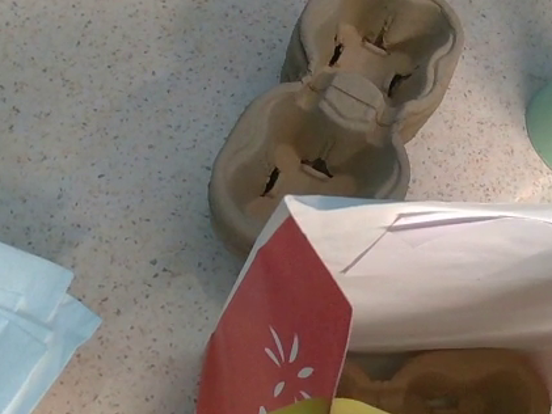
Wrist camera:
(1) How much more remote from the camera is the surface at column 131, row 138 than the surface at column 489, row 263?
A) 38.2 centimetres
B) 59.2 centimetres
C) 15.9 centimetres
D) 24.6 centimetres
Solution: D
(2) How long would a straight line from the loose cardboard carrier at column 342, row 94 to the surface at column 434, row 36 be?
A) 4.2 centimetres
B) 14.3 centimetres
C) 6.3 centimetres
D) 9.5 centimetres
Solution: D
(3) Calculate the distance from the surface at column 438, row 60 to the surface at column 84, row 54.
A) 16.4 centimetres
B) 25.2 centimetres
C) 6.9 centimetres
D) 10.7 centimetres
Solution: B
